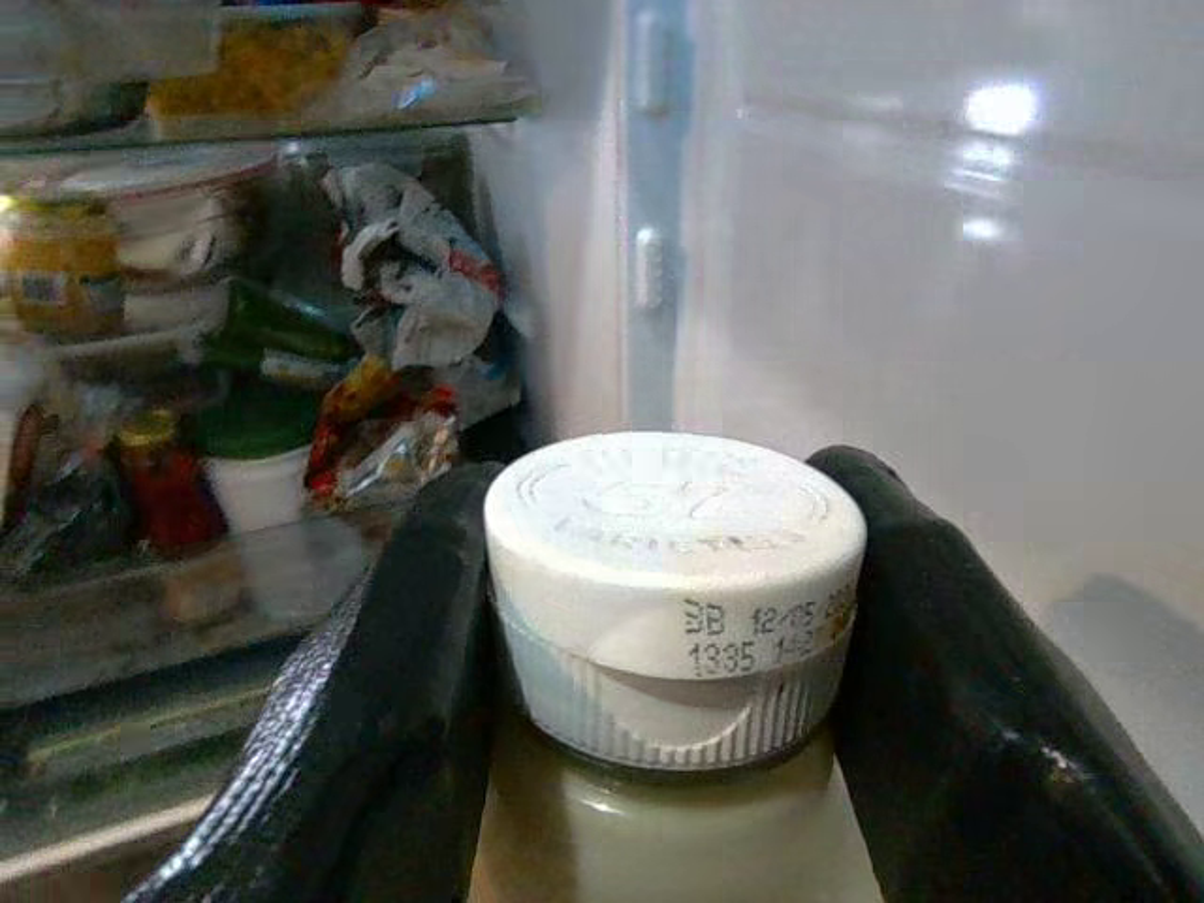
**How far off is the white ribbed bottle cap at (676,589) from whoever took this picture? Roughly is fine.**
Depth: 6cm.

**Give your best guess for how wide the white ribbed bottle cap at (676,589) is. Roughly is fine.**
3cm, roughly.

